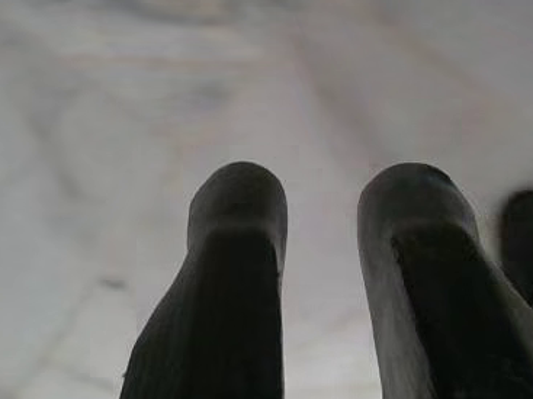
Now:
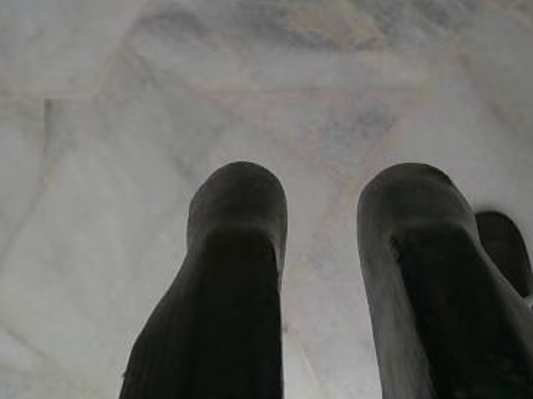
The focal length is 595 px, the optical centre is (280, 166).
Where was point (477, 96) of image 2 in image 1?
[307, 75]
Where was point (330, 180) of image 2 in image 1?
[170, 146]
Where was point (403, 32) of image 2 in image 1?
[243, 10]
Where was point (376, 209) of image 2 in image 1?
on the gripper
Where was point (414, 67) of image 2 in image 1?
[252, 44]
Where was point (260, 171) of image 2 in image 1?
on the gripper
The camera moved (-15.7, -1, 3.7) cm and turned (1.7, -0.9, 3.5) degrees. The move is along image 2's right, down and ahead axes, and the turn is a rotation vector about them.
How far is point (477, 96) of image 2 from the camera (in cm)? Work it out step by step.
Same point in image 1: (307, 75)
Lens distortion: small
With the camera's turn undone = (307, 75) rotated by (-1.7, 0.9, -3.5) degrees = (311, 91)
Shift in x = 311 − 477 = -166 px
Pixels from centre = 311 − 280 = 31 px
Depth = (focal length × move right − pixels from centre × move ahead) / shift = (595 × (-15.7) − 31 × 3.7) / (-166) = (-9341.5 − 114.7) / (-166) = -9456.2 / (-166) = 57.0 cm
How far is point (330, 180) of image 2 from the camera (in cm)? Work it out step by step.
Same point in image 1: (170, 146)
Lens distortion: small
With the camera's turn undone = (170, 146) rotated by (-1.7, 0.9, -3.5) degrees = (179, 170)
Shift in x = 179 − 330 = -151 px
Pixels from centre = 179 − 280 = -101 px
Depth = (focal length × move right − pixels from centre × move ahead) / shift = (595 × (-15.7) − (-101) × 3.7) / (-151) = (-9341.5 − (-373.7)) / (-151) = -8967.8 / (-151) = 59.4 cm
